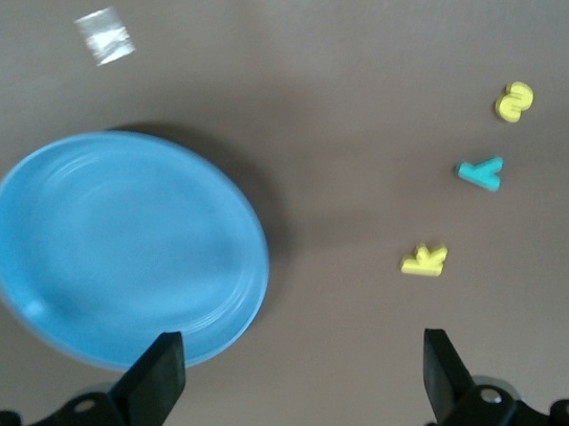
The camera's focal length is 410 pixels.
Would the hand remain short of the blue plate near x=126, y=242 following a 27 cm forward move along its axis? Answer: no
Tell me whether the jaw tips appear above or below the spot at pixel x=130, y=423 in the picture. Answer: above
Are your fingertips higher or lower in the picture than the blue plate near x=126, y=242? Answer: lower
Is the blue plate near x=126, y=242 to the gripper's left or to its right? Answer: left
